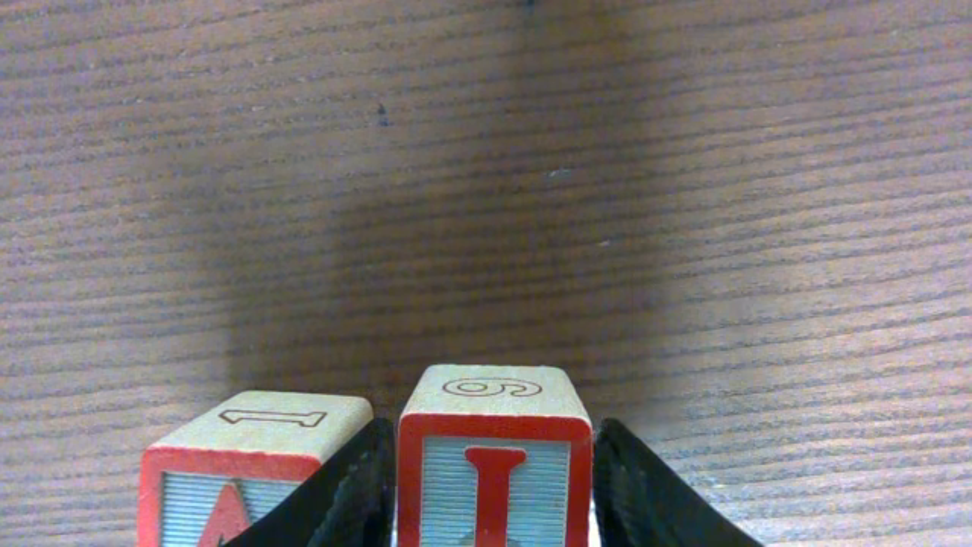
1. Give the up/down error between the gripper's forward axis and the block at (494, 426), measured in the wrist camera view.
0.019 metres up.
